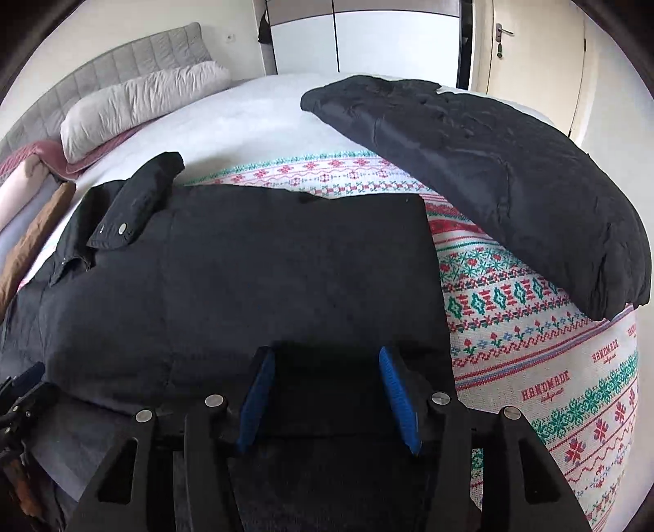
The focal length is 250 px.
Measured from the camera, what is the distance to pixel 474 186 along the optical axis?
0.15 meters

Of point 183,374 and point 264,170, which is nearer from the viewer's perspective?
point 183,374

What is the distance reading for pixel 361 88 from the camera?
1.286 feet

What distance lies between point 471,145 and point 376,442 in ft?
0.77

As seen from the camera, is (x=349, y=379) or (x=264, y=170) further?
(x=264, y=170)

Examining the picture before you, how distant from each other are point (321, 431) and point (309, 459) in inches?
0.54

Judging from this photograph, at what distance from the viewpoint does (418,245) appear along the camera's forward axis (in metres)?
0.14

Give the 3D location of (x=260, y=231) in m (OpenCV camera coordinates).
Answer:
(-0.041, -0.035, 0.151)

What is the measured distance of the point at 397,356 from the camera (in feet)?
0.33

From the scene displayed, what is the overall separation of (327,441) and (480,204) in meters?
0.18

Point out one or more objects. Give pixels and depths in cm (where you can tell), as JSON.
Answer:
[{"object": "white bed", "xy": [254, 119], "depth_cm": 42.7}, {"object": "grey padded headboard", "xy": [122, 61]}, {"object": "patterned blanket", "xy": [531, 348], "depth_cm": 11.6}, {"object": "pink throw", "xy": [49, 149]}, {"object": "long pale pillow", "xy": [138, 102]}]

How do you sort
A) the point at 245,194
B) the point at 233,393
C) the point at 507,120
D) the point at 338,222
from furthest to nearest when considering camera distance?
the point at 507,120, the point at 245,194, the point at 338,222, the point at 233,393

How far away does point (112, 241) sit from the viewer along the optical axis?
6.75 inches

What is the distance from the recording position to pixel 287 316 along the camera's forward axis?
12.1cm

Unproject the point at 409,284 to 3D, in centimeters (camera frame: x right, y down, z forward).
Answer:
(4.2, -0.2, 12.7)

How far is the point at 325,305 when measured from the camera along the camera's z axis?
0.12 m

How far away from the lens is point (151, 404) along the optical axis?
9.9cm
